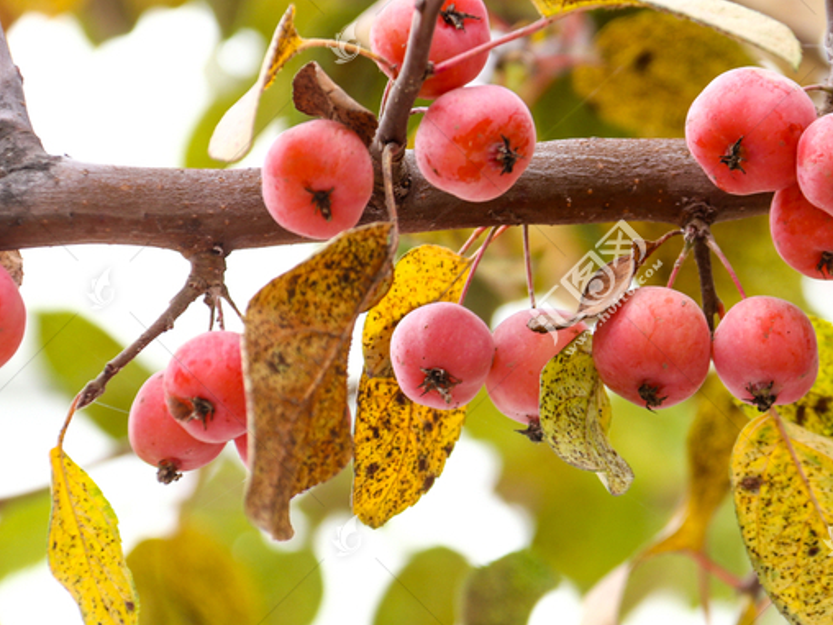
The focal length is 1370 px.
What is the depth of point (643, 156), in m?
0.209
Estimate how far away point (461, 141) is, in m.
0.180
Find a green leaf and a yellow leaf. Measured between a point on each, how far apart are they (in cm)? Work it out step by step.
Green leaf: pixel (673, 5), depth: about 16.5 cm
Yellow leaf: pixel (305, 368), depth: about 17.1 cm
Offset across the image: about 6.4 cm
Depth offset = 17.1 - 16.5 = 0.6 cm
Total distance = sqrt(offset across the image^2 + depth offset^2) = sqrt(6.4^2 + 0.6^2) = 6.4 cm
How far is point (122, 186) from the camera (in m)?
0.195
